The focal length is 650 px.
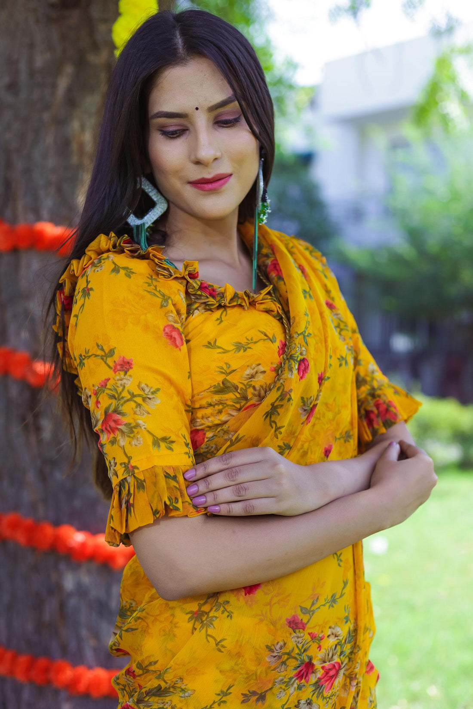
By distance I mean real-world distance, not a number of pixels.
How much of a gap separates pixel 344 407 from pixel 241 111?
28.6 inches

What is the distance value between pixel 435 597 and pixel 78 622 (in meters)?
2.79

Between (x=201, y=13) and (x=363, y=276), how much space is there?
44.2 feet

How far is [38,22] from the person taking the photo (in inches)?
95.7

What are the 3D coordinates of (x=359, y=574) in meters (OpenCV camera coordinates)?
(0.30, 0.53, 1.58)

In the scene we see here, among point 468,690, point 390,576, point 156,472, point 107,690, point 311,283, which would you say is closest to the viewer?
point 156,472

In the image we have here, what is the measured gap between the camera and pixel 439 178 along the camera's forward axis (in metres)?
12.2

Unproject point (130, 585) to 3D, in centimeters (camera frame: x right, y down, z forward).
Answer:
(-24, 53, 149)

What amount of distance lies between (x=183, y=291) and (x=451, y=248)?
11.0 metres

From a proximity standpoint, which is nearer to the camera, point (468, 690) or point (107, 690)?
point (107, 690)

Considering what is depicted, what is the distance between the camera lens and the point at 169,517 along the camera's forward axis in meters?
1.20

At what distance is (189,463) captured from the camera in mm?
1213

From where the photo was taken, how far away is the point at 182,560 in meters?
1.19

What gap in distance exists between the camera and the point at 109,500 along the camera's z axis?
184cm

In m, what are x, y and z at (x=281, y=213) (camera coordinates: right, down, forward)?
(0.96, -2.98, 13.84)

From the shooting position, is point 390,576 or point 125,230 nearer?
point 125,230

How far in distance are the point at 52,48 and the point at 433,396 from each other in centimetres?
1212

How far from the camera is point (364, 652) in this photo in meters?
1.55

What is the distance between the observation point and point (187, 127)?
145cm

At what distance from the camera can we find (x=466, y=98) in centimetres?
438

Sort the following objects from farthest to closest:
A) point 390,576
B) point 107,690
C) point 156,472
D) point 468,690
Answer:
point 390,576 > point 468,690 > point 107,690 > point 156,472

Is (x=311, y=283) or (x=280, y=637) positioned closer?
(x=280, y=637)

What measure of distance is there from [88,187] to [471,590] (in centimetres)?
410
